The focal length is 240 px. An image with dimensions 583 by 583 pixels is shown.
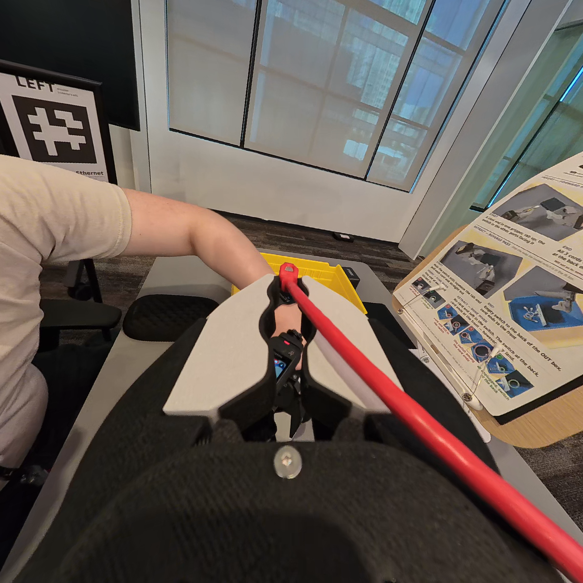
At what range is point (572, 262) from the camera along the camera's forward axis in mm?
340

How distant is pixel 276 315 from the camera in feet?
1.238

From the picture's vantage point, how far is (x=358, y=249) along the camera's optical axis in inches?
126.99

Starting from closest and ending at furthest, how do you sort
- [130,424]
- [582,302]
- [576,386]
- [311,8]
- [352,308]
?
[130,424] < [352,308] < [576,386] < [582,302] < [311,8]

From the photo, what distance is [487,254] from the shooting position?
431 mm

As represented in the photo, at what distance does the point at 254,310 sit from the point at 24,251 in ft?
1.213

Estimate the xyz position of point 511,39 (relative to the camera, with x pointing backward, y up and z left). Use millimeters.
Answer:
(-2440, 2519, -2195)

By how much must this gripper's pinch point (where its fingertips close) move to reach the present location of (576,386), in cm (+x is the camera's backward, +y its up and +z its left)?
(-15.2, -12.2, -34.7)

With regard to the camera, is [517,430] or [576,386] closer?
[576,386]

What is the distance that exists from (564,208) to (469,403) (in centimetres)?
33.4

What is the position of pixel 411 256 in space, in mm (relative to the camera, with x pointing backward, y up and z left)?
(-3456, 500, -1692)

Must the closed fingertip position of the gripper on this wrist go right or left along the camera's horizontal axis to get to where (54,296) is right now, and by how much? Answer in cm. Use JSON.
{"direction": "left", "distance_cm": 136.6}

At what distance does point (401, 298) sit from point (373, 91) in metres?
3.015

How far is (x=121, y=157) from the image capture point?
87.23 inches

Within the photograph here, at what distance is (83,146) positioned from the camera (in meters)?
0.740

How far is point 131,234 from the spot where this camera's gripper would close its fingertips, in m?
0.347

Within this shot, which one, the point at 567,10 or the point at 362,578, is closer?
the point at 362,578

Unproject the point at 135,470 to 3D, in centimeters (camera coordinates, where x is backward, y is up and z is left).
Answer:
(-5.2, -3.8, 3.3)

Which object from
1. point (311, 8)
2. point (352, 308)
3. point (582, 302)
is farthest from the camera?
point (311, 8)

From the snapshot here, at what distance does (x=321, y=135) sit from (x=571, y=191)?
2.827m

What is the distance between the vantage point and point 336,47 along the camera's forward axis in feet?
7.610

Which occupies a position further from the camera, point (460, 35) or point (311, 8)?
point (460, 35)

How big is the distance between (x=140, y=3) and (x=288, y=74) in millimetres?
1230

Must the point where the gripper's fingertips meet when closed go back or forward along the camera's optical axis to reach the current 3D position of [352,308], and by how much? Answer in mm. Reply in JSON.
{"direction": "back", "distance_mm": 43}

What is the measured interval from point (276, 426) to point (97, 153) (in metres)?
0.964

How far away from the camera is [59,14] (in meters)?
0.947

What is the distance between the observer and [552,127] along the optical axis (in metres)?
3.189
